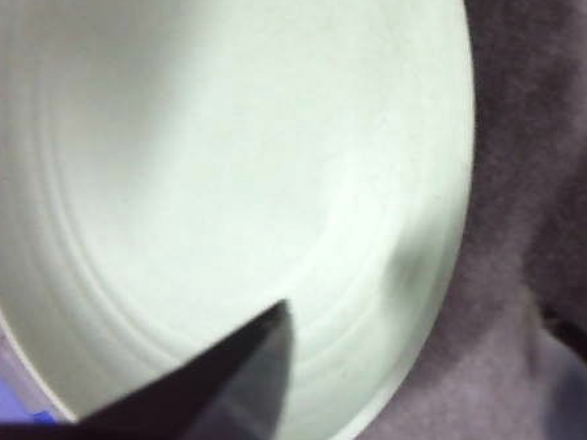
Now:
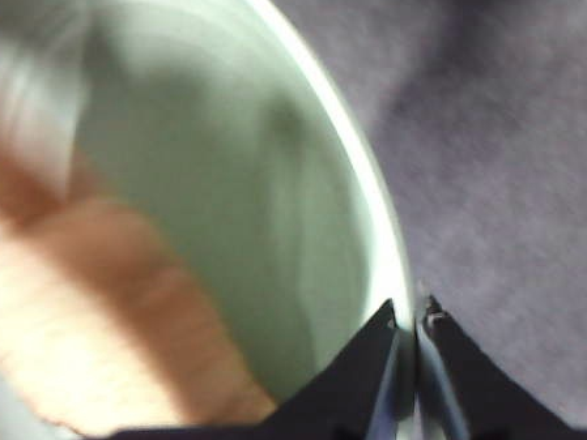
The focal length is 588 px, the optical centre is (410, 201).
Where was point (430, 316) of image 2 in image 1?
on the gripper
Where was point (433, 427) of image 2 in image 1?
on the gripper
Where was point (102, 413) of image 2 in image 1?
out of view
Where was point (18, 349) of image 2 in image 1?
out of view
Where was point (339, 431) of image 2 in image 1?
on the gripper
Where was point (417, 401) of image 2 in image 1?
on the gripper
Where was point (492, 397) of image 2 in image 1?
on the gripper
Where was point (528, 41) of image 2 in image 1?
out of view
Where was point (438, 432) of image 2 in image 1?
on the gripper
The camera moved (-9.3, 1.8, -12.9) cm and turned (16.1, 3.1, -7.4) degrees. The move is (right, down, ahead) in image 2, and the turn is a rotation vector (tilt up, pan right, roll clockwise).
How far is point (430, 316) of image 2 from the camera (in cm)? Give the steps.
In image 1: it moves with the camera, so can't triangulate
Depth by eye ~ 11.9 cm
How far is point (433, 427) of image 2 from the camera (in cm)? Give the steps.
In image 1: it moves with the camera, so can't triangulate
Depth by eye ~ 10.3 cm
